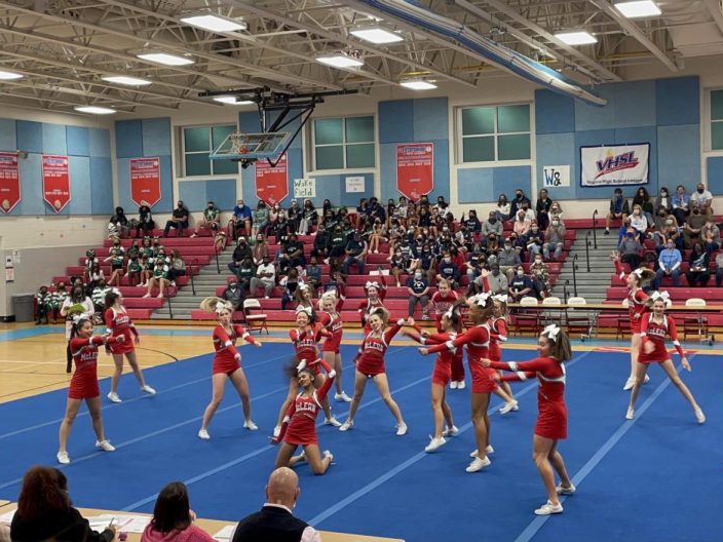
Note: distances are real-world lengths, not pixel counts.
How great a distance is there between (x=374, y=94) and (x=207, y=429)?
21.6 meters

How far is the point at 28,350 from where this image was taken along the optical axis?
22.5 m

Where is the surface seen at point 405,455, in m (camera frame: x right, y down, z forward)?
(0.54, 2.29, 10.95)

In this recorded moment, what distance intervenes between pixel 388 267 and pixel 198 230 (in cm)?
953

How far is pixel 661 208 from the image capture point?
26.9 meters

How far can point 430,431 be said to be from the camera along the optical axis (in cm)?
1217

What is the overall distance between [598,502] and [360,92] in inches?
957

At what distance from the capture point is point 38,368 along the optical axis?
19375mm

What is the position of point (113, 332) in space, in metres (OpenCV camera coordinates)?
(-4.12, 1.02, 14.76)

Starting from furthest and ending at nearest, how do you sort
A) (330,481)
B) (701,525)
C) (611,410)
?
(611,410), (330,481), (701,525)

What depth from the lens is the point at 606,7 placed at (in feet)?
57.0

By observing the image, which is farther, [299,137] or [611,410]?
[299,137]

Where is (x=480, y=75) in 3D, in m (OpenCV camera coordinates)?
(4.04, -6.66, 30.02)

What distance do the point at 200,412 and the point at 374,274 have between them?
45.3ft

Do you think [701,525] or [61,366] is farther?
[61,366]

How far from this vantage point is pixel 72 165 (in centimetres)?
3424

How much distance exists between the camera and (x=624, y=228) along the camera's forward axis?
2601 centimetres

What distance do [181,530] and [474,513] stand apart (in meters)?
4.12

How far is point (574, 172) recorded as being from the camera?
29.4 metres

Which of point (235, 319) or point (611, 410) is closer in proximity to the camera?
point (611, 410)

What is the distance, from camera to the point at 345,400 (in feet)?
47.1

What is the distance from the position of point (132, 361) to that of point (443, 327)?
6634mm

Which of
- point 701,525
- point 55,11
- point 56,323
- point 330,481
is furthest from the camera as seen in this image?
point 56,323
